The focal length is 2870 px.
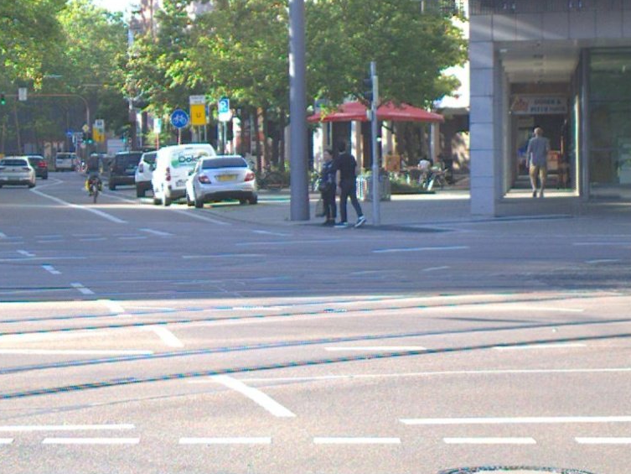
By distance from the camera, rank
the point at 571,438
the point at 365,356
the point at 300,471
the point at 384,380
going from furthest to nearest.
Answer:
the point at 365,356 → the point at 384,380 → the point at 571,438 → the point at 300,471

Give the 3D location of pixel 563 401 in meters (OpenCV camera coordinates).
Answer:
(1.52, 1.01, 17.83)

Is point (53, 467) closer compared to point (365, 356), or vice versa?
point (53, 467)

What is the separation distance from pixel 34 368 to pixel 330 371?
7.30ft

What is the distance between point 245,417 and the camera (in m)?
16.9

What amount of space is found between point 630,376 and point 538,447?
178 inches

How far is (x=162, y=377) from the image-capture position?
20133 millimetres

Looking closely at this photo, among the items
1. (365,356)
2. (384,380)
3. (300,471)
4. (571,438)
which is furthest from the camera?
(365,356)

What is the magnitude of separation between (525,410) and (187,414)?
2.03m

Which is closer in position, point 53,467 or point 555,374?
point 53,467

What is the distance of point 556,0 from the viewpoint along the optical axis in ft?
210

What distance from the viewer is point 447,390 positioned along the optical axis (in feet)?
60.7

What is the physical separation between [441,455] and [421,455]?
0.10m

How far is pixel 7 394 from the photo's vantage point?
19.0m

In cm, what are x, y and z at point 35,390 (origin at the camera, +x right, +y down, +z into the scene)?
(-187, 102, 1909)

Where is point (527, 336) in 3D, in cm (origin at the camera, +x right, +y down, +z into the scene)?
(174, 81, 2381)

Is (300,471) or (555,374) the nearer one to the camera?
(300,471)

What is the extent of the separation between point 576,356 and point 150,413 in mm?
5312

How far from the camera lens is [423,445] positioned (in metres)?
15.5

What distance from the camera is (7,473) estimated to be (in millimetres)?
13977

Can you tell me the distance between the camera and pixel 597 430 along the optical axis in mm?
16273

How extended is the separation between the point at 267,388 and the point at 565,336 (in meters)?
5.32

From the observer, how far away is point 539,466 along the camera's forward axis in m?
14.5
